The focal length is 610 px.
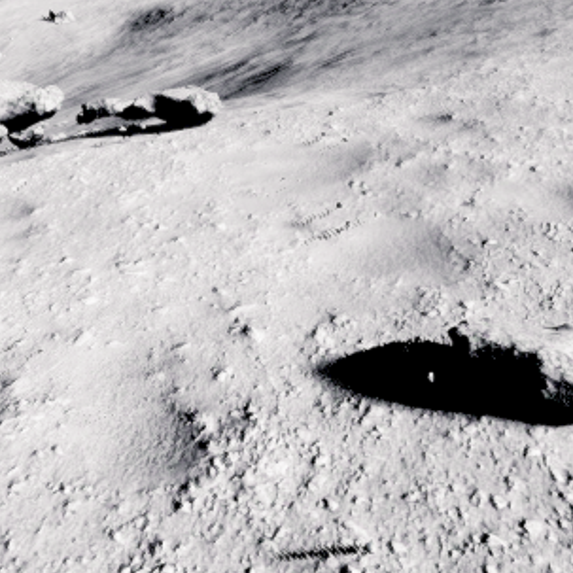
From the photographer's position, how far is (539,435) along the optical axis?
2.79m

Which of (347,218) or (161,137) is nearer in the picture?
(347,218)

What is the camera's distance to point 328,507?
2.65m

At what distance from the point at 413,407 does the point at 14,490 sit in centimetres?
189

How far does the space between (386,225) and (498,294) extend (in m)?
1.20

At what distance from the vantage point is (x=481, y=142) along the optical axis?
569cm

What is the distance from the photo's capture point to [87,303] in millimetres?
3791

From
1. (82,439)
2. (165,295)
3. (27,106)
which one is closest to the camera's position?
(82,439)

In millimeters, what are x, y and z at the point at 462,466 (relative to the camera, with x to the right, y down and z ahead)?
(715, 739, 2724)

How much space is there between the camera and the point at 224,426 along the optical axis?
303cm

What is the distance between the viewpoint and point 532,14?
37.3ft

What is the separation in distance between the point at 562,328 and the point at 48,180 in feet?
14.0

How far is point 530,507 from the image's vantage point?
8.24 ft

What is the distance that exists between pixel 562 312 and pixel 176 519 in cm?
226

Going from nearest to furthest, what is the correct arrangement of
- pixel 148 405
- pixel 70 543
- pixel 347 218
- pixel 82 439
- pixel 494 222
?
pixel 70 543, pixel 82 439, pixel 148 405, pixel 494 222, pixel 347 218

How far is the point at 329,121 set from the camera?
655 cm

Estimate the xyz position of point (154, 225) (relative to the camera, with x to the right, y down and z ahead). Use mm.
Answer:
(-1053, -487, 4626)

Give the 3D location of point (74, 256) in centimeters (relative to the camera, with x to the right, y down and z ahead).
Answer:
(-155, -23, 424)

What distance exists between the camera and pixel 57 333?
3537 millimetres

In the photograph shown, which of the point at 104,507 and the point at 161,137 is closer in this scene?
the point at 104,507

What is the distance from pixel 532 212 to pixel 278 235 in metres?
1.76

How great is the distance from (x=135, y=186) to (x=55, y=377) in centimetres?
240
